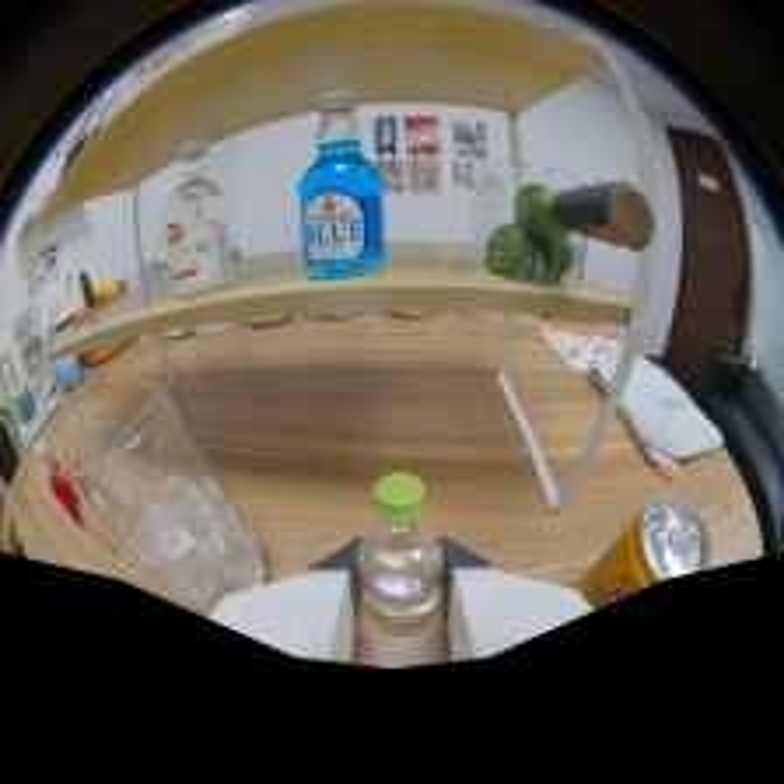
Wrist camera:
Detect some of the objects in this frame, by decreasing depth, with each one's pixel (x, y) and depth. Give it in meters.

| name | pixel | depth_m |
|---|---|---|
| wooden shelf | [418, 274] | 0.132 |
| clear glass container | [197, 239] | 0.117 |
| green lime | [505, 246] | 0.111 |
| clear glass container | [519, 243] | 0.107 |
| blue liquor bottle | [341, 194] | 0.105 |
| green lime | [558, 250] | 0.104 |
| green lime | [537, 218] | 0.097 |

